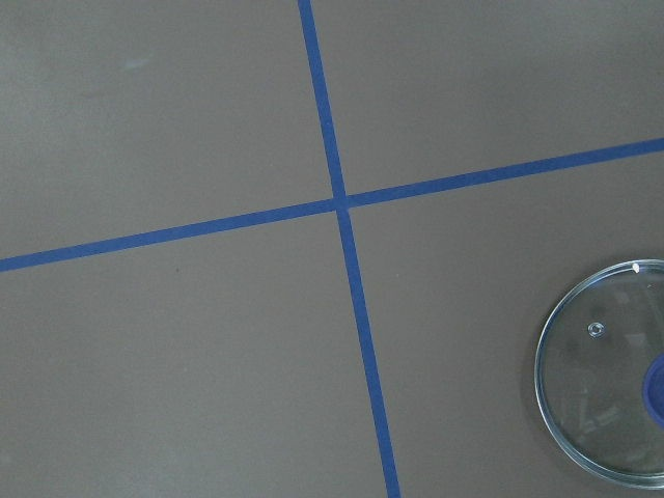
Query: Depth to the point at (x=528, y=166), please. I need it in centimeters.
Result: roughly 38.0 cm
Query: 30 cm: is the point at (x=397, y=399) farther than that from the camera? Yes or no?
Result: yes
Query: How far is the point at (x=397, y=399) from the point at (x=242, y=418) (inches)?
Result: roughly 4.9 in
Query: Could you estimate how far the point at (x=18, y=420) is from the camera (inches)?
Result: roughly 15.5 in
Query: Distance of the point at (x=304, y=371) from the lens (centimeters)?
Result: roughly 38.5 cm
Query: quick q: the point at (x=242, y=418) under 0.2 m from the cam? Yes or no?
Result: no
